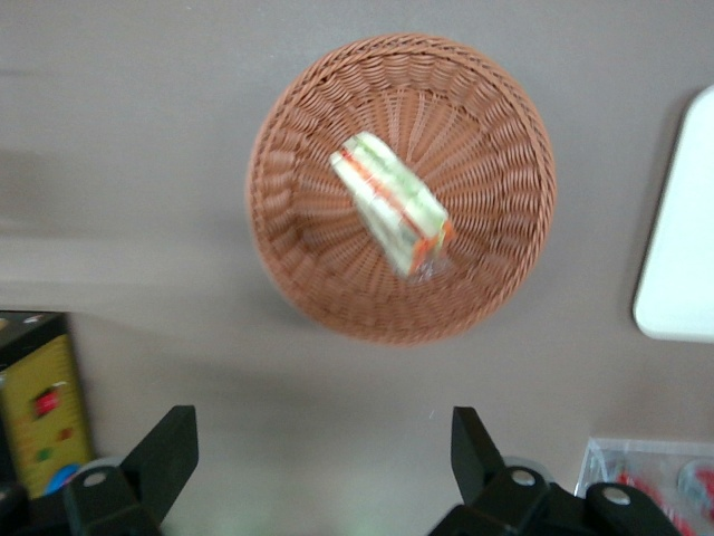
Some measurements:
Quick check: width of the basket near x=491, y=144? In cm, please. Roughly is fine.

29

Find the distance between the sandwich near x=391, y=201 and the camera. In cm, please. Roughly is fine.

37

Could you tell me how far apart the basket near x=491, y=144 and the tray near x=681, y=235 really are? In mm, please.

233

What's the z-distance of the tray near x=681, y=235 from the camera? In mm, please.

464

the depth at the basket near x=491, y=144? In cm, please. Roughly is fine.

44

